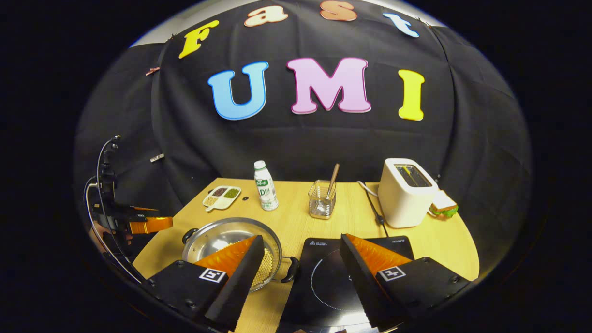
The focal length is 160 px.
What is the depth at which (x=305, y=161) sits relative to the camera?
82.9 cm

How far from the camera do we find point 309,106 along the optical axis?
2.267 ft

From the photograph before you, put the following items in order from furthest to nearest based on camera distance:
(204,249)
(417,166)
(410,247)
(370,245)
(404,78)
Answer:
(404,78), (417,166), (204,249), (410,247), (370,245)

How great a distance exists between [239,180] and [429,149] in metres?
1.144

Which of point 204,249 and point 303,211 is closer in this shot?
point 204,249

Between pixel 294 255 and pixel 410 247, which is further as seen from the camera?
pixel 294 255

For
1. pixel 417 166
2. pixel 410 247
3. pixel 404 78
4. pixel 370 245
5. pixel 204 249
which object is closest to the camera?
pixel 370 245

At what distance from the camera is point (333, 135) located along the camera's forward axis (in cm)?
74.0

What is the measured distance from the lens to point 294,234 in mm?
446

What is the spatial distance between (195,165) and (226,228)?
2.101 ft

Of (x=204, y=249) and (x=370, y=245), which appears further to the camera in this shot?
(x=204, y=249)

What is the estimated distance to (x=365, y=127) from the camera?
2.267 feet

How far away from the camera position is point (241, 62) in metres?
0.604

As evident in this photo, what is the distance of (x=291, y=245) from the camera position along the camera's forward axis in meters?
0.403

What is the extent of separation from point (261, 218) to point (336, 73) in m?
0.779

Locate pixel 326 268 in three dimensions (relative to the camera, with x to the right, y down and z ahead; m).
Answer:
(0.063, 0.250, 0.266)

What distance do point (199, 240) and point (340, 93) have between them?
33.38 inches

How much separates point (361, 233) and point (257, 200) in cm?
44.7

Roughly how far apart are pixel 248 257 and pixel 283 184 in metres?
0.671

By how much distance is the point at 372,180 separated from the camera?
2.664ft

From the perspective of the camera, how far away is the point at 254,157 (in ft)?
2.805

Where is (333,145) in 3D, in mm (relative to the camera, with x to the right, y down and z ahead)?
(191, -121, 762)

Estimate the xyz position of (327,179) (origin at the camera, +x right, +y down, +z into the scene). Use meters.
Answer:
(0.177, 0.084, 0.854)
